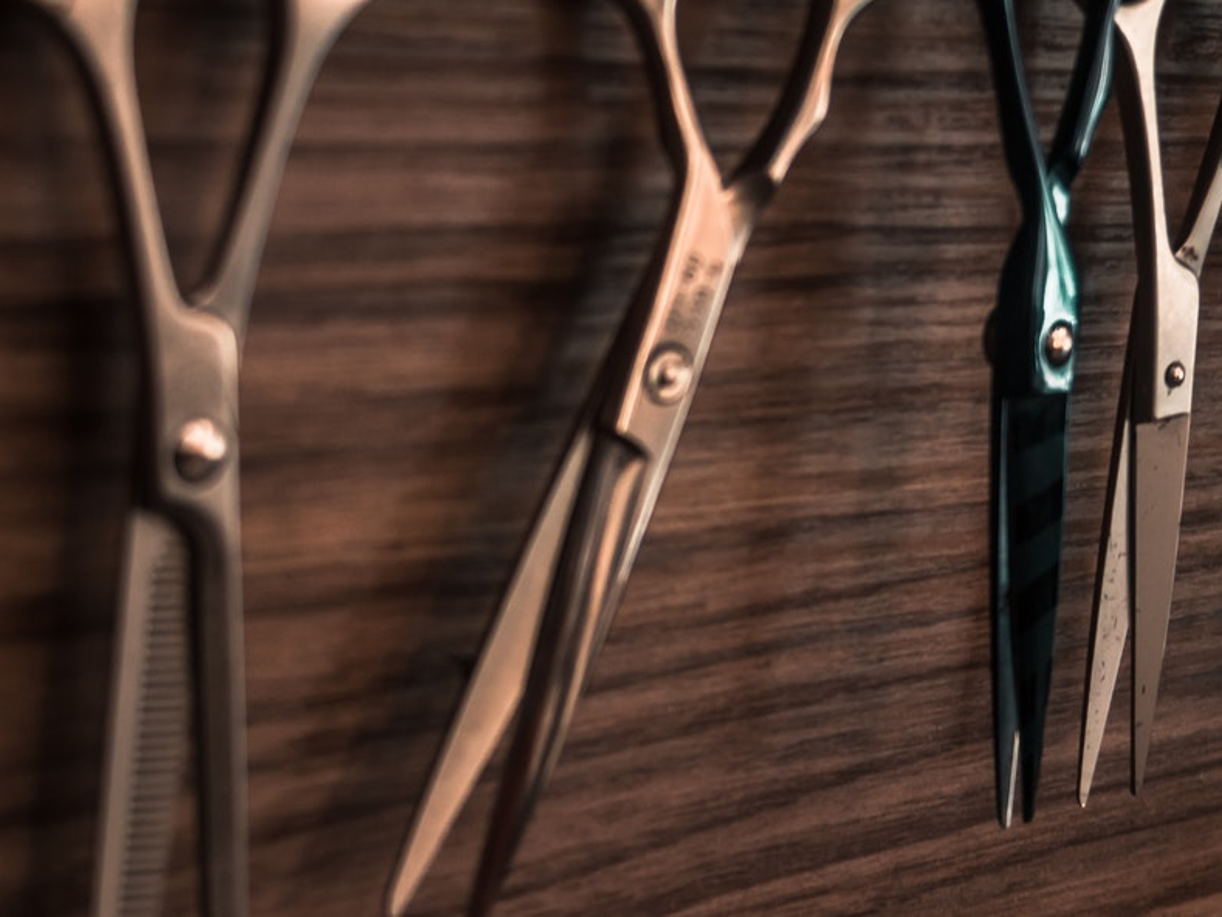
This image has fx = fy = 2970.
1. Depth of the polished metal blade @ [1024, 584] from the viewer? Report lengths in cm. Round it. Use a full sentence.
In camera coordinates, the polished metal blade @ [1024, 584] has a depth of 45 cm.
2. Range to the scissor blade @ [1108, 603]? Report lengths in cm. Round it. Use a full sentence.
The z-distance from the camera to the scissor blade @ [1108, 603] is 47 cm.
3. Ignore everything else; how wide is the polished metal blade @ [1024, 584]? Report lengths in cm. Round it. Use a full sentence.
For the polished metal blade @ [1024, 584], the width is 1 cm.
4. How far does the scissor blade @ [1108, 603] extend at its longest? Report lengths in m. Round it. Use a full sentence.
The actual length of the scissor blade @ [1108, 603] is close to 0.07 m.
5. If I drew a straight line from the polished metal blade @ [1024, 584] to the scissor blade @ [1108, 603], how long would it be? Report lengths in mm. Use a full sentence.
The straight-line distance between the polished metal blade @ [1024, 584] and the scissor blade @ [1108, 603] is 22 mm.
